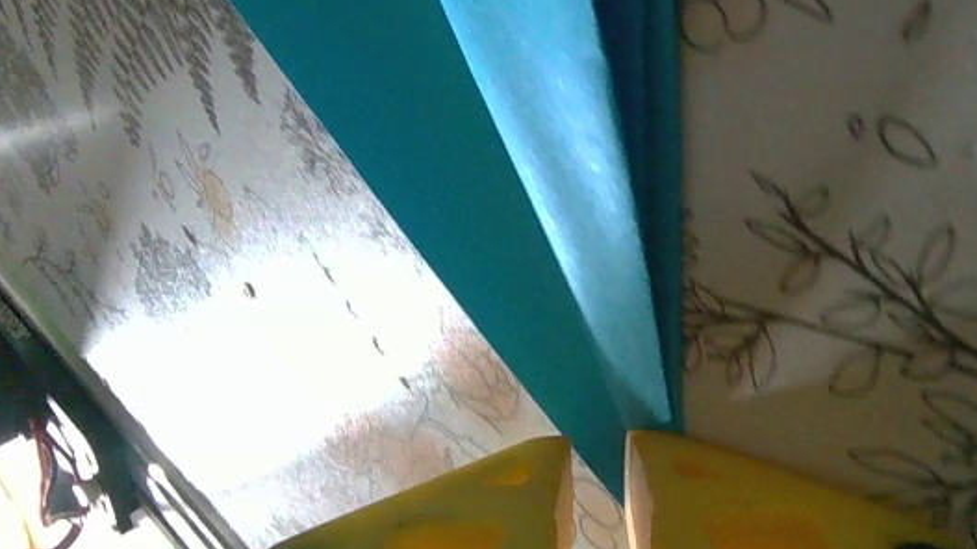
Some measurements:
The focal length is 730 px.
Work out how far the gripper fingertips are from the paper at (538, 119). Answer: It's 1.8 inches.
